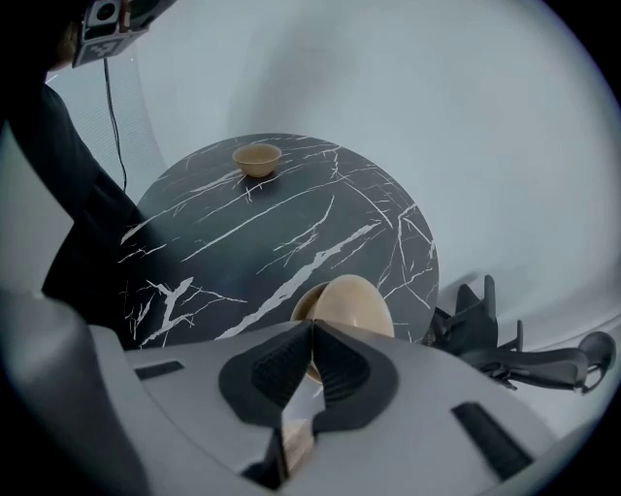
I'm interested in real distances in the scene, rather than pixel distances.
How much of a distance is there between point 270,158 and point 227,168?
0.404 feet

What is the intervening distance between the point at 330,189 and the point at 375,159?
335mm

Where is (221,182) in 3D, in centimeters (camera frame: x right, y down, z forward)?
(-22.6, -16.2, 30.7)

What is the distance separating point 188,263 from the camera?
0.199 meters

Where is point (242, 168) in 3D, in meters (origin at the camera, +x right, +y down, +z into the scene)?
(-0.172, -0.194, 0.306)

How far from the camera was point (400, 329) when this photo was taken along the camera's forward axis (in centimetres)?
20.3

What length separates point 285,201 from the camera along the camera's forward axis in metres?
0.307

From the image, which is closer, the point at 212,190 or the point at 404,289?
the point at 404,289

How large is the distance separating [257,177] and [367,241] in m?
0.305

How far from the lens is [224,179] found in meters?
0.314

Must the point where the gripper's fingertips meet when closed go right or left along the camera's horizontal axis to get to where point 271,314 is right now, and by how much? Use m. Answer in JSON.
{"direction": "left", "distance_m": 0.052}

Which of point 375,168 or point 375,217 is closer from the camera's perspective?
point 375,217

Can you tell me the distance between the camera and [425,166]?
1.434ft

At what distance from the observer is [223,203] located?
10.79 inches

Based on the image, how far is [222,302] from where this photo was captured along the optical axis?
18.2 cm

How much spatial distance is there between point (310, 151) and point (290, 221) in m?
0.343

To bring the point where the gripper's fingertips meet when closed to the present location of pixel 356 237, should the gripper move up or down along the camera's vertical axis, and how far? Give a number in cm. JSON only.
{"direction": "up", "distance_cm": 7.4}

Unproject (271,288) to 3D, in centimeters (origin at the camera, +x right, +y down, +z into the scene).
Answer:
(-6.3, 6.0, 20.8)

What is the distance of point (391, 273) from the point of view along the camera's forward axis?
0.259 metres

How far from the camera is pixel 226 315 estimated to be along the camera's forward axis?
17.5cm

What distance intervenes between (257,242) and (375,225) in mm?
257

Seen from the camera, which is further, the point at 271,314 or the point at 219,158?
the point at 219,158

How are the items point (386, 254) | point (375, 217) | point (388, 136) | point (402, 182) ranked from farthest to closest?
1. point (402, 182)
2. point (388, 136)
3. point (375, 217)
4. point (386, 254)

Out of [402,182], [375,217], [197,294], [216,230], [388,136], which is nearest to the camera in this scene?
[197,294]

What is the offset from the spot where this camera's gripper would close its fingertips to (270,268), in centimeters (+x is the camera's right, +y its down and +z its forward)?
(-6.1, -2.0, 11.6)

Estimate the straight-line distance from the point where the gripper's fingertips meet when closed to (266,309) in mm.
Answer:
108

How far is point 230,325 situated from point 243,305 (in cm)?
3.2
